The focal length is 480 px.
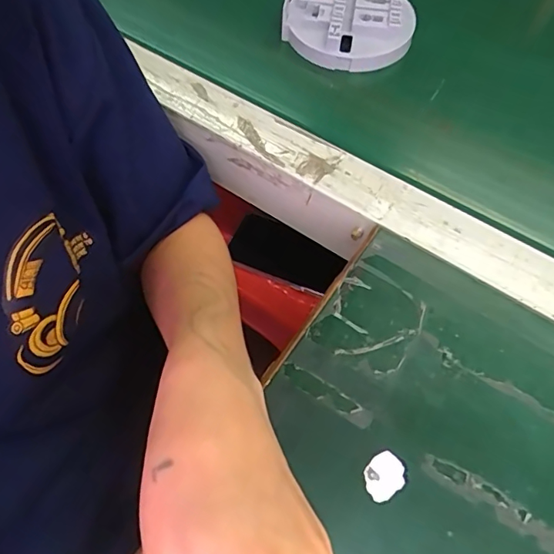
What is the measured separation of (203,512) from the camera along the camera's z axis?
0.161 m

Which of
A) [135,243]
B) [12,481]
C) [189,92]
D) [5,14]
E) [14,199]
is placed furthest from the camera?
[189,92]

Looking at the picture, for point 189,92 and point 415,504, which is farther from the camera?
point 189,92

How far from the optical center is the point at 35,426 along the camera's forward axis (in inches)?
9.99

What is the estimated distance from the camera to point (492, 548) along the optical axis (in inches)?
8.61

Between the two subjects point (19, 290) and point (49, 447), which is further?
point (49, 447)

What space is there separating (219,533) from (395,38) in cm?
35.3

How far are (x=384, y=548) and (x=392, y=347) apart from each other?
0.305 feet

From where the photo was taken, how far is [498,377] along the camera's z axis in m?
0.254

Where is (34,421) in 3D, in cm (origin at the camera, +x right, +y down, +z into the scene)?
(-12.5, 7.4, 25.1)

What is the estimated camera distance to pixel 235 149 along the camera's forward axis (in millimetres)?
330

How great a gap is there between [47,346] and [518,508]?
0.778 ft

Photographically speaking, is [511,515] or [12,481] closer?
[511,515]

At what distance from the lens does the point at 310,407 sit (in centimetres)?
24.7

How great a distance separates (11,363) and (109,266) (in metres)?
0.085

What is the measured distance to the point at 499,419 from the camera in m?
0.246

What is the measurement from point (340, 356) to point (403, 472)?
0.062 m

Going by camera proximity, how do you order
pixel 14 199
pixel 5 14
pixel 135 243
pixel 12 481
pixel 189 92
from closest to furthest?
pixel 5 14
pixel 14 199
pixel 12 481
pixel 135 243
pixel 189 92

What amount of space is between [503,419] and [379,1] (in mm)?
318

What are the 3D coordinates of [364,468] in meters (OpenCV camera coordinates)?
(0.042, 0.092, 0.236)

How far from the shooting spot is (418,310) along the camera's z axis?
0.885 ft

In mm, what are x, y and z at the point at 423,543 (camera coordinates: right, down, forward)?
(66, 119, 222)

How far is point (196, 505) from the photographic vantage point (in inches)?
6.42
